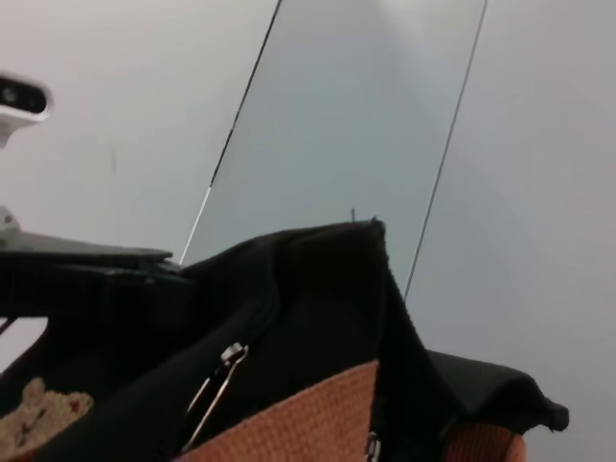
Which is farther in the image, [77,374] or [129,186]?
[129,186]

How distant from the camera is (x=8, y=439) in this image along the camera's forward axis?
19.4 cm

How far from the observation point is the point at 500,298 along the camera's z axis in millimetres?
569

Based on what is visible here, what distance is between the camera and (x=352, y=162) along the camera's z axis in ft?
2.474

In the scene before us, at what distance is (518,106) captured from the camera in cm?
64.2

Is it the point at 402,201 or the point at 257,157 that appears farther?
the point at 257,157

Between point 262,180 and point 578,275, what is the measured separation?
0.459 m

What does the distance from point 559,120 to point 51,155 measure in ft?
1.977

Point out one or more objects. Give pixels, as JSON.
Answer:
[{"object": "zipper", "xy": [232, 355]}]

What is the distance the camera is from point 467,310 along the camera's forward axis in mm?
585

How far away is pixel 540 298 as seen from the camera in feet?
1.796

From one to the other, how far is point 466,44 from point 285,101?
28.4 cm

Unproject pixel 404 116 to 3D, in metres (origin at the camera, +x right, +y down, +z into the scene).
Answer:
(0.113, -0.144, 0.730)

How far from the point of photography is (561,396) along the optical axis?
502mm

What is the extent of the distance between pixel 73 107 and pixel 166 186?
16.6cm

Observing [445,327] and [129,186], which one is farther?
[129,186]

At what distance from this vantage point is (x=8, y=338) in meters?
0.738

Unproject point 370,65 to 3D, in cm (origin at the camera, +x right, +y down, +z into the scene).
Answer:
(7.6, -22.8, 80.2)
